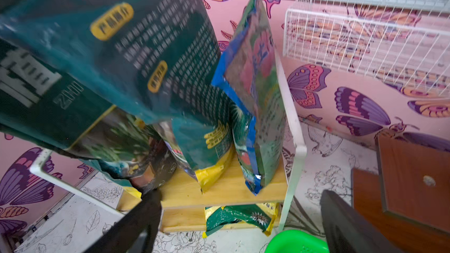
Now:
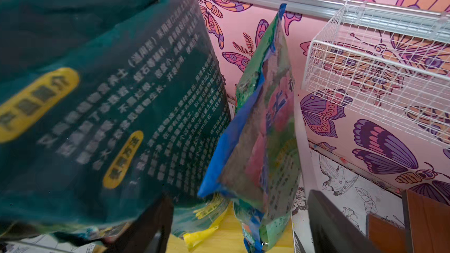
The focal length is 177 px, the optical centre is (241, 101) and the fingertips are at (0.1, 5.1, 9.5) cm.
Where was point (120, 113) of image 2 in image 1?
[153, 44]
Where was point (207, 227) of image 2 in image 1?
[214, 164]
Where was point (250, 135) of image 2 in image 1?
[241, 57]
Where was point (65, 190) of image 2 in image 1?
[130, 80]
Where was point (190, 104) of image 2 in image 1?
[195, 52]
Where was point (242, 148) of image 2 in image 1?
[236, 62]
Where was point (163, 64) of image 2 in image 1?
[177, 15]
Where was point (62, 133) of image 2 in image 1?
[126, 46]
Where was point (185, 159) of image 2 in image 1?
[195, 92]
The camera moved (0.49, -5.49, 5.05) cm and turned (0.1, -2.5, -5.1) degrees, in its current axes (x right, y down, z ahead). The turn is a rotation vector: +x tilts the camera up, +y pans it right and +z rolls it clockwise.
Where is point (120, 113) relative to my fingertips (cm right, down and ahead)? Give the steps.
Same point in image 1: (153, 44)
Lens distortion: small, but non-square pixels can throw off triangulation
Depth by eye ≈ 9.4 cm
Right of the camera = (x - centre x) * depth / focal length = (120 - 241) * 9.4 / 177 = -6.4 cm
Down from the camera = (y - centre y) * depth / focal length = (113 - 101) * 9.4 / 177 = 0.6 cm
Offset = (right, down, depth) - fingertips = (-6.4, 0.6, 9.4) - (0.1, 5.1, 9.5) = (-6.5, -4.5, -0.1) cm
Between the fingers? no
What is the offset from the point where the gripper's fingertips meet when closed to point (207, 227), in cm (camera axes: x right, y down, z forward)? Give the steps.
Same point in image 1: (214, 164)
Lens distortion: small
With the camera's turn undone = (214, 164) rotated by (-0.1, 2.5, 5.1) degrees = (216, 162)
Shift in y = 162 - 227 = -65 px
Pixels from centre = 162 - 101 = 61 px
Depth = (focal length * move down - pixels from centre * move ahead) / shift = (177 * (-5.49) - 61 * 5.05) / (-65) = (-971.73 - 308.05) / (-65) = -1279.78 / (-65) = 19.7 cm
Right of the camera ≈ -3.8 cm
Down from the camera ≈ 13.1 cm
Offset = (right, down, depth) - fingertips = (-3.8, 13.1, 19.7) - (0.1, 5.1, 9.5) = (-3.9, 8.0, 10.2) cm
Between the fingers? no
